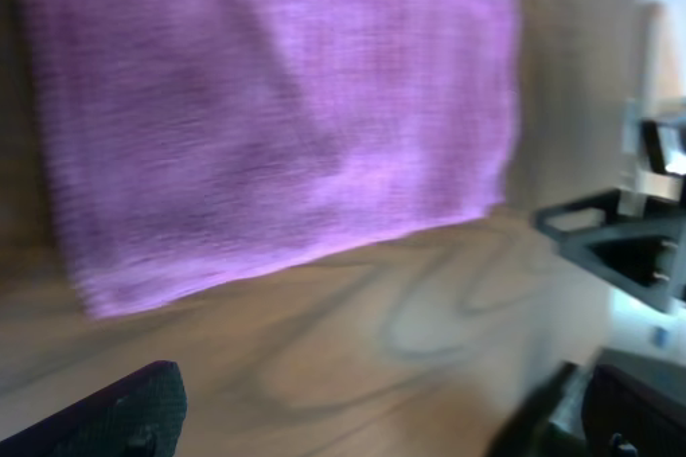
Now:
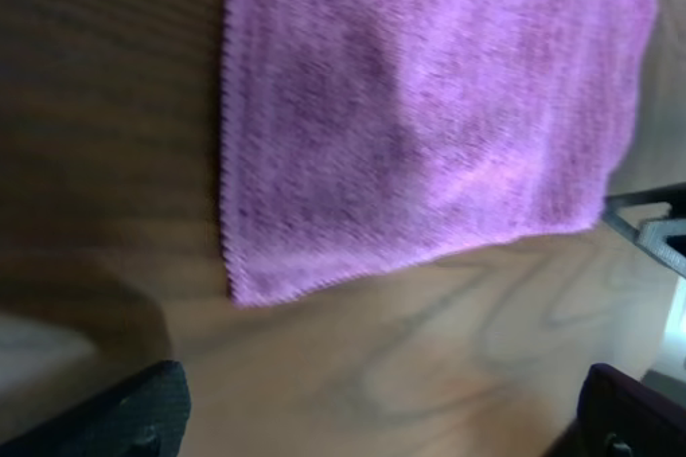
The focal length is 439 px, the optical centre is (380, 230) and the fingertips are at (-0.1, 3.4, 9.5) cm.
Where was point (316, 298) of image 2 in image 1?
[180, 306]
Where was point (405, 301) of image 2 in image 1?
[290, 302]
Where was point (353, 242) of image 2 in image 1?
[215, 250]
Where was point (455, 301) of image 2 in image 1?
[349, 299]
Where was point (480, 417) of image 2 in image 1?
[406, 406]
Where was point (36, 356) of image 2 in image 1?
out of view
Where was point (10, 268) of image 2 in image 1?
out of view
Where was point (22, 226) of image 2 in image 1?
out of view
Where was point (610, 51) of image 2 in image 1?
[474, 59]
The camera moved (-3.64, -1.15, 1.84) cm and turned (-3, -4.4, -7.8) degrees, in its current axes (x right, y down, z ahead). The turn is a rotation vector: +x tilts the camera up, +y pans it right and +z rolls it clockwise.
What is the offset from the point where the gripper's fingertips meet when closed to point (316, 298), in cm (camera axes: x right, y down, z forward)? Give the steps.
Same point in image 1: (180, 306)
Lens distortion: small
With the camera's turn undone = (180, 306) rotated by (3, 4.4, 7.8) degrees = (214, 256)
Disparity in x = 214 - 316 = -102 px
Pixels from centre = 214 - 380 = -166 px
Depth = (focal length * move right - pixels from centre * move ahead) / disparity = (439 * (-3.64) - (-166) * 1.84) / (-102) = (-1597.96 - (-305.44)) / (-102) = -1292.52 / (-102) = 12.7 cm
Right of the camera = (x - centre x) * depth / focal length = (316 - 380) * 12.7 / 439 = -1.9 cm
Down from the camera = (y - centre y) * depth / focal length = (298 - 230) * 12.7 / 439 = 2.0 cm
From the fingertips = (right, down, depth) - fingertips = (-1.9, 2.0, 12.7) - (-0.1, 3.4, 9.5) = (-1.8, -1.4, 3.2) cm
Would closing now pinch that exact spot? no
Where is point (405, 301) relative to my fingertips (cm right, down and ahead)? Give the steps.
Same point in image 1: (290, 302)
Lens distortion: small
With the camera's turn undone = (290, 302) rotated by (3, 4.4, 7.8) degrees = (318, 268)
Disparity in x = 318 - 405 = -87 px
Pixels from centre = 318 - 380 = -62 px
Depth = (focal length * move right - pixels from centre * move ahead) / disparity = (439 * (-3.64) - (-62) * 1.84) / (-87) = (-1597.96 - (-114.08)) / (-87) = -1483.88 / (-87) = 17.1 cm
Right of the camera = (x - centre x) * depth / focal length = (405 - 380) * 17.1 / 439 = 1.0 cm
Down from the camera = (y - centre y) * depth / focal length = (301 - 230) * 17.1 / 439 = 2.8 cm
From the fingertips = (right, down, depth) - fingertips = (1.0, 2.8, 17.1) - (-0.1, 3.4, 9.5) = (1.1, -0.6, 7.6) cm
Would closing now pinch that exact spot? no
